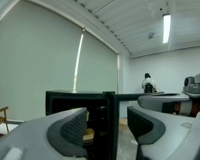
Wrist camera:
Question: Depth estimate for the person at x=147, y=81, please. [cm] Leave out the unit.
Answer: 206

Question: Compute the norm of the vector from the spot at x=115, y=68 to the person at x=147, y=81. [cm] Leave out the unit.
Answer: 127

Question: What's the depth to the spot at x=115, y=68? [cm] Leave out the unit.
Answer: 245

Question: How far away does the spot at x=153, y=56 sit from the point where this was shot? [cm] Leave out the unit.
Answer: 243

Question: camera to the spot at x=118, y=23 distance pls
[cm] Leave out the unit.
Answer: 151

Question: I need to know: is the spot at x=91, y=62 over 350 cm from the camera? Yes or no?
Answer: no

